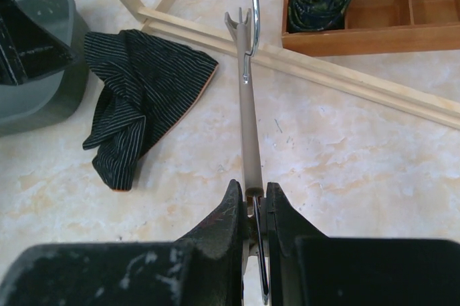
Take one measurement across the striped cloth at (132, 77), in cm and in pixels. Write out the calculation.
Real size ≈ 20.4 cm
Edge pixels: (83, 145), (162, 39)
Size in pixels = √((162 − 83)² + (145 − 39)²) = 132 px
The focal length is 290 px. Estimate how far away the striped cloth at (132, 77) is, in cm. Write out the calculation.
Depth = focal length × real size ÷ size in pixels = 290 × 20.4 ÷ 132 = 44.8 cm
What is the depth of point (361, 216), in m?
0.352
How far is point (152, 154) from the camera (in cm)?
43.5
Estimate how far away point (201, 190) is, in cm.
40.1
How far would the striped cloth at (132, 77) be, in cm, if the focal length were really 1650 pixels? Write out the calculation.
Depth = focal length × real size ÷ size in pixels = 1650 × 20.4 ÷ 132 = 255.0 cm
